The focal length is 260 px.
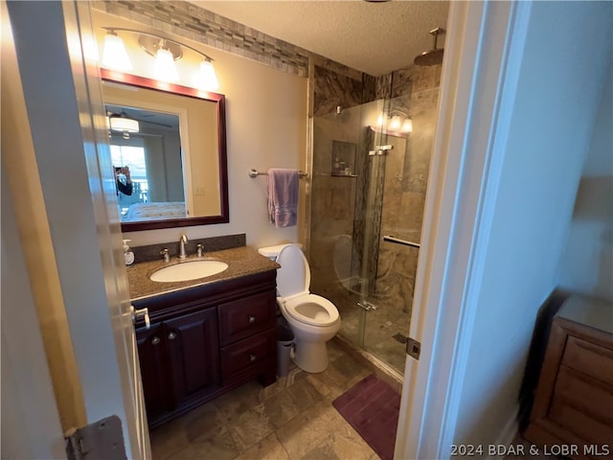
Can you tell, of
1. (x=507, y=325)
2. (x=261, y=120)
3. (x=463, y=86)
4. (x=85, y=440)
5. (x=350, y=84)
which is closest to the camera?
(x=85, y=440)

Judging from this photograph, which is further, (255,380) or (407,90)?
(407,90)

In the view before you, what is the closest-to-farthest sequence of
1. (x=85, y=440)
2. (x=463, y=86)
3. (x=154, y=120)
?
1. (x=85, y=440)
2. (x=463, y=86)
3. (x=154, y=120)

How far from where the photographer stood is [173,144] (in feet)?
5.39

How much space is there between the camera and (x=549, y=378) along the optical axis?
1.25 meters

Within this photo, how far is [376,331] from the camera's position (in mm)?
2281

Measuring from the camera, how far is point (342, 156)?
7.89 feet

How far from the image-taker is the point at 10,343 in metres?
0.26

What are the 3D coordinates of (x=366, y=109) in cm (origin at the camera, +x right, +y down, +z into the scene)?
(53, -107, 231)

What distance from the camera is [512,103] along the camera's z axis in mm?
585

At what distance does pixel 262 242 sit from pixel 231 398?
1.07 m

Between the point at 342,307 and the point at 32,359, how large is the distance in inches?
97.2

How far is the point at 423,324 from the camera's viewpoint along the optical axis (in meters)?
0.72

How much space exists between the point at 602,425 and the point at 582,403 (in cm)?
8

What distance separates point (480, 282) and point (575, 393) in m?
1.10

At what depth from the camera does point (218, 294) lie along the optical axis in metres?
1.41

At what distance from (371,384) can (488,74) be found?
1.88 meters

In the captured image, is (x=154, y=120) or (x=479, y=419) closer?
(x=479, y=419)

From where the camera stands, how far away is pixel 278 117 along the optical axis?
200 cm

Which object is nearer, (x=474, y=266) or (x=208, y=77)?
(x=474, y=266)

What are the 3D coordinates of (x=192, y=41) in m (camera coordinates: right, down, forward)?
(-0.69, -1.14, 1.58)

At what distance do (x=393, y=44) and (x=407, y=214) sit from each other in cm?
130

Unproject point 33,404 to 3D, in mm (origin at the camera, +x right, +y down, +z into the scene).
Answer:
(-292, 187, 279)
